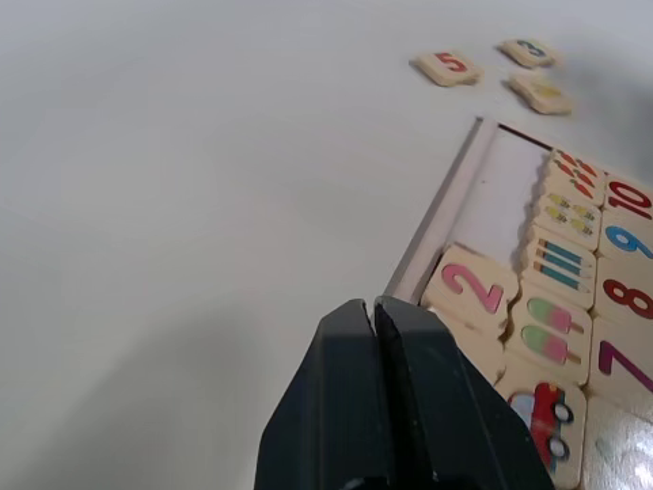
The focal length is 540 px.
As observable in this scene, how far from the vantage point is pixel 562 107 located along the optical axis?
31.7 cm

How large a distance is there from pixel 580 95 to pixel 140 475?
1.121ft

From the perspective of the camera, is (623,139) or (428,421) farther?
(623,139)

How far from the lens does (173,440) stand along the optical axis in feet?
0.41

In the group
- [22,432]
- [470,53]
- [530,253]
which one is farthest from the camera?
[470,53]

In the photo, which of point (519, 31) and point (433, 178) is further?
point (519, 31)

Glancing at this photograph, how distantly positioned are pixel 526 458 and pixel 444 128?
0.746ft

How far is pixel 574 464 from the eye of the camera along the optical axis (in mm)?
146

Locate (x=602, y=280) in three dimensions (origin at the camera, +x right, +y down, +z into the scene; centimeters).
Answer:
(10.7, 1.4, 20.7)

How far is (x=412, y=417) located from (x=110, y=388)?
3.63 inches

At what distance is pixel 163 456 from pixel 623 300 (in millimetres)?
173

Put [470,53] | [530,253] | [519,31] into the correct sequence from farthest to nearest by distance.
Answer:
[519,31] > [470,53] > [530,253]

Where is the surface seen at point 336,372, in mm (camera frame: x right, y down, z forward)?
(1, 17, 71)

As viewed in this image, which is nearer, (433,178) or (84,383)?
(84,383)

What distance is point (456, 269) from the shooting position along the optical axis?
0.19 metres

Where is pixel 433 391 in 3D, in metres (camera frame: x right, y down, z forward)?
(0.014, 0.019, 0.068)

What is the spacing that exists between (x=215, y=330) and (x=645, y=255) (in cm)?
18.5

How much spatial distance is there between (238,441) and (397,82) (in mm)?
221

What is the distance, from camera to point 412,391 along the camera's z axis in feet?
0.22

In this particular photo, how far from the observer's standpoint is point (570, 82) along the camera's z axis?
0.36 m

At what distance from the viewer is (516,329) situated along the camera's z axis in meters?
0.18

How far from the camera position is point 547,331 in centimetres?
17.9

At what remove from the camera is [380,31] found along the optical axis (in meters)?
0.34
